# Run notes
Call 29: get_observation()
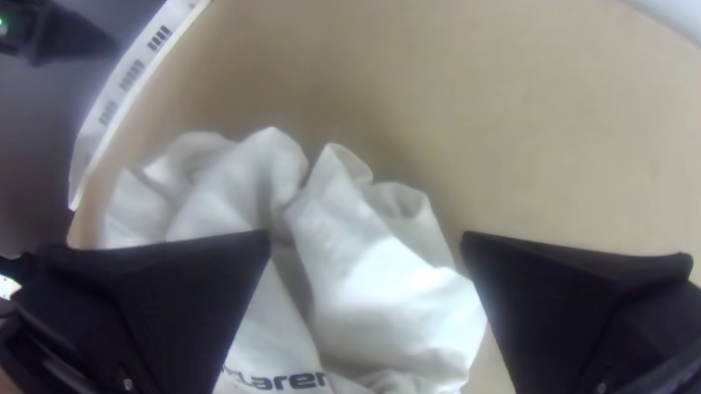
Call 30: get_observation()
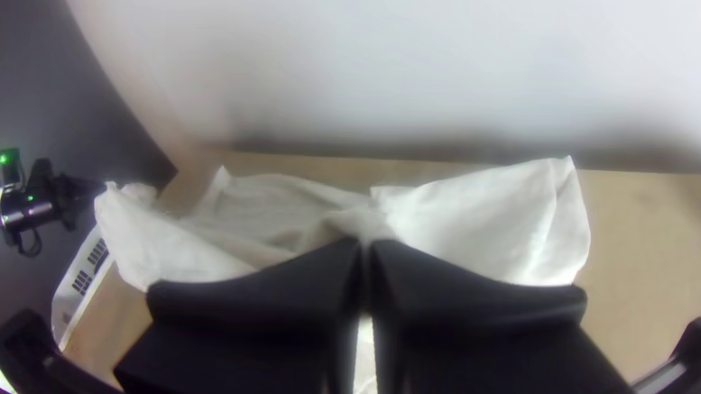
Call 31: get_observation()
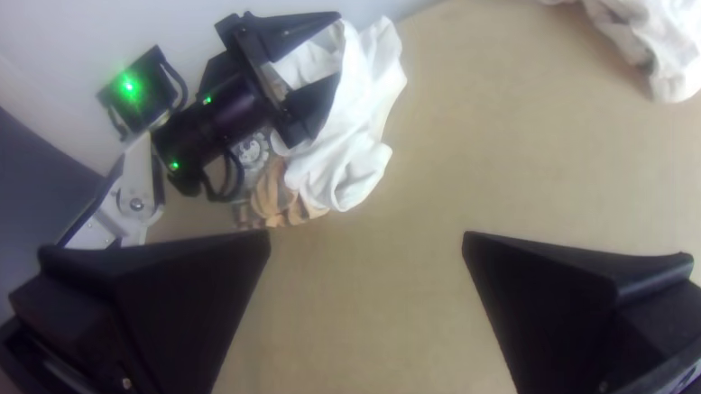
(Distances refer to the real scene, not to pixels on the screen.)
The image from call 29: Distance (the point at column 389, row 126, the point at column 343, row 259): 129 mm.
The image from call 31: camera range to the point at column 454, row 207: 276 mm.
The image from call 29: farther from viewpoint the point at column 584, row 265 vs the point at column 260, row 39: The point at column 260, row 39.
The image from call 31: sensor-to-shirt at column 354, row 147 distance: 344 mm.
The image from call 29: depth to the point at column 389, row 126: 221 mm.
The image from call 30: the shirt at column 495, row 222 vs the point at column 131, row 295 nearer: The shirt at column 495, row 222.
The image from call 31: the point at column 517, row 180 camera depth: 245 mm.
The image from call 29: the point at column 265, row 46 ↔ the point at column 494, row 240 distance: 331 mm.
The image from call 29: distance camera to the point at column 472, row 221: 179 mm.
